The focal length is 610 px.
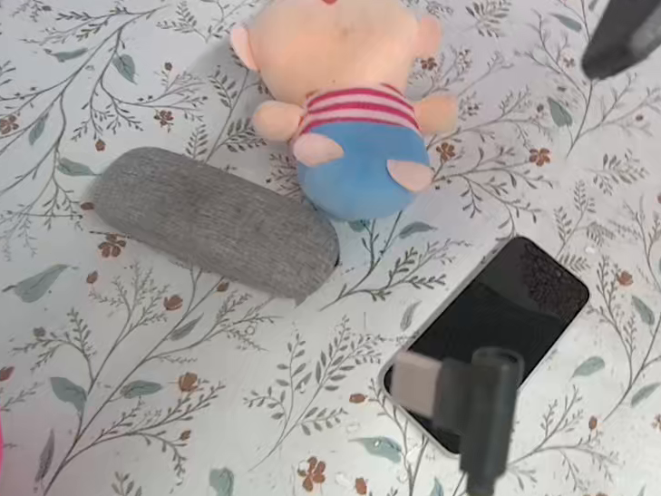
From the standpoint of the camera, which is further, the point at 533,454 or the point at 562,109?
the point at 562,109

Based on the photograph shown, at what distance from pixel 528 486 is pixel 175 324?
0.24 metres

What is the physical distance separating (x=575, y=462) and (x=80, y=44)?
0.47 m

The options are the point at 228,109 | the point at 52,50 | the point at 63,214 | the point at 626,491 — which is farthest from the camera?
the point at 52,50

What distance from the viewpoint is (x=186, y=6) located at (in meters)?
0.56

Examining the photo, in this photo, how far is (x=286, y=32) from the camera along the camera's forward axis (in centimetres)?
42.4

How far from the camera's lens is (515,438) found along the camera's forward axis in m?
0.35

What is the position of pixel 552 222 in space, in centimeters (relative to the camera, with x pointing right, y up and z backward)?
(16.3, 1.8, -42.4)

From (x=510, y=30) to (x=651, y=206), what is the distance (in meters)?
0.20

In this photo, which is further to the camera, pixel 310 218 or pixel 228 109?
pixel 228 109

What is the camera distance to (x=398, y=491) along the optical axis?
1.142 ft

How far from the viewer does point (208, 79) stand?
519 mm

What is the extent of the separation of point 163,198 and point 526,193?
0.24 meters

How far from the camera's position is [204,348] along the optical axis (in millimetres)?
407

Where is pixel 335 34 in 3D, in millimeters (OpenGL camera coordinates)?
(7, 131, -413)

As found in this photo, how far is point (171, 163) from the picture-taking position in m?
0.43

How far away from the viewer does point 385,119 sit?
40.1 cm
